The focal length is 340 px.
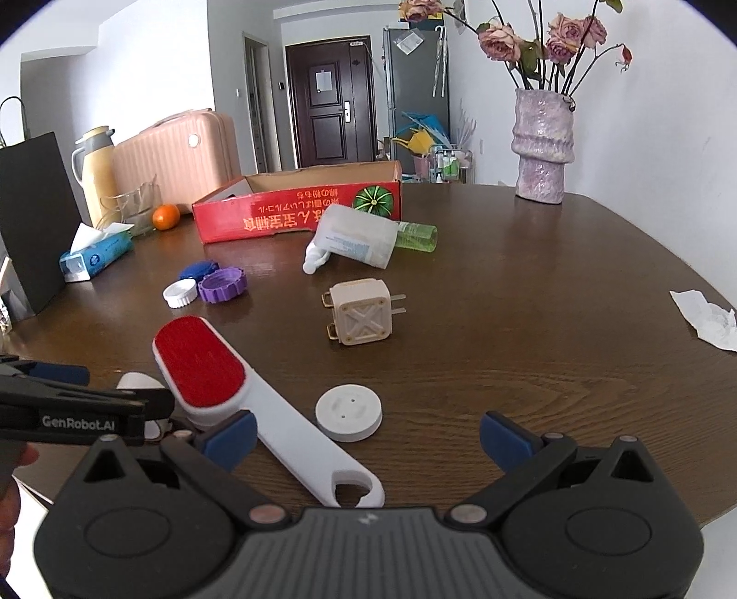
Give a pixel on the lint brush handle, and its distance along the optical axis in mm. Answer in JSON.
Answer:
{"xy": [300, 442], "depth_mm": 171}

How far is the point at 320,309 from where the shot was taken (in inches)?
12.52

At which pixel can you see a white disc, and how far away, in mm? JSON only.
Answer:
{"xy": [348, 412], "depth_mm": 204}

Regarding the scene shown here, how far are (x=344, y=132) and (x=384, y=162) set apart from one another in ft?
14.51

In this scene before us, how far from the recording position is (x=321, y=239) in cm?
35.5

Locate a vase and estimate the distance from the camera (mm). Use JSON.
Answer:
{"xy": [544, 147], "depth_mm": 535}

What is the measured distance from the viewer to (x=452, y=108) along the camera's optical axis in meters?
2.44

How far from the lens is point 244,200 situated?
459 mm

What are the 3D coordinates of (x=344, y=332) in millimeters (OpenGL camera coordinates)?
(-19, 0, -262)

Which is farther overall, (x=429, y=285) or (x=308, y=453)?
(x=429, y=285)

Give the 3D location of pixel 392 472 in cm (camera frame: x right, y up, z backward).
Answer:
(1.3, -7.7, -17.9)

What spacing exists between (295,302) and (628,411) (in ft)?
1.01

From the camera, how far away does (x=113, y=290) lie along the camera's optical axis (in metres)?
0.41

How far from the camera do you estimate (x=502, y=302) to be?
30.8cm

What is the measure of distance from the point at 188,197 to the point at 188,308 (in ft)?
1.56

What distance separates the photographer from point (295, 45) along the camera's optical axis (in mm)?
3423

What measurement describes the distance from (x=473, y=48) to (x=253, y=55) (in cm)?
284.9

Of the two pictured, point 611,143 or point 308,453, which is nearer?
point 308,453

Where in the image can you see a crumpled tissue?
(704, 314)

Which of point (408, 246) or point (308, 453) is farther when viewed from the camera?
point (408, 246)

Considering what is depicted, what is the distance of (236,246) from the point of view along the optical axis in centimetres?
47.7

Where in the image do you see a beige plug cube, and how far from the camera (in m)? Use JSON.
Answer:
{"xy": [363, 314], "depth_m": 0.256}
